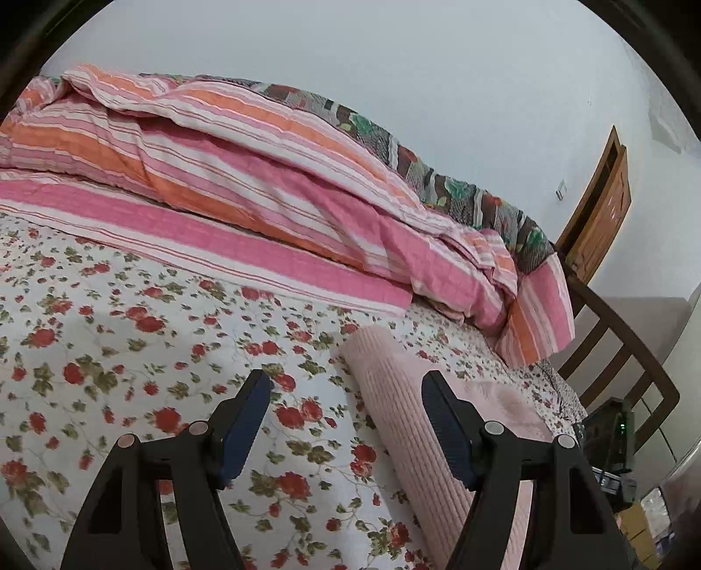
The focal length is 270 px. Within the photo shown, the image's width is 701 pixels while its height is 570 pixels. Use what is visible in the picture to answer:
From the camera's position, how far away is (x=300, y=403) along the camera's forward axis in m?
0.21

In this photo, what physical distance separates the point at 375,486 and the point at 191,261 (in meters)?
0.29

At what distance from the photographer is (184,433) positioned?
0.217ft

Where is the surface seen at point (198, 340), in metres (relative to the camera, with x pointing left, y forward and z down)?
(0.126, 0.205, 0.030)

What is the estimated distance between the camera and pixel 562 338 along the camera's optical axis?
48.2 cm

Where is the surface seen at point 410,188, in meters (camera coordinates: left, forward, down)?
(-0.133, 0.511, -0.242)

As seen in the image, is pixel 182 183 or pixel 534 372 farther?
pixel 534 372

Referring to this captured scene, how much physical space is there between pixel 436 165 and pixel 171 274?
679 mm

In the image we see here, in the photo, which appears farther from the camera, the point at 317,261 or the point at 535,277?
the point at 535,277

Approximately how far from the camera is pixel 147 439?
11.3 cm

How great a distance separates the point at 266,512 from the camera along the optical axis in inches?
4.54

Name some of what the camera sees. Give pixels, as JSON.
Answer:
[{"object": "wooden door", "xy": [600, 211]}]

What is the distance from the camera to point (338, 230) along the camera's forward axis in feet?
1.27

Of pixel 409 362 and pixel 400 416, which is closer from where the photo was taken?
pixel 400 416

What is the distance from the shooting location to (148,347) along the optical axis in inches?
6.55

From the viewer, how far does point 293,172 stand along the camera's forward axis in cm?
33.0

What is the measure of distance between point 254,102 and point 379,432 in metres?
0.45

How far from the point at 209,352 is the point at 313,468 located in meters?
0.12
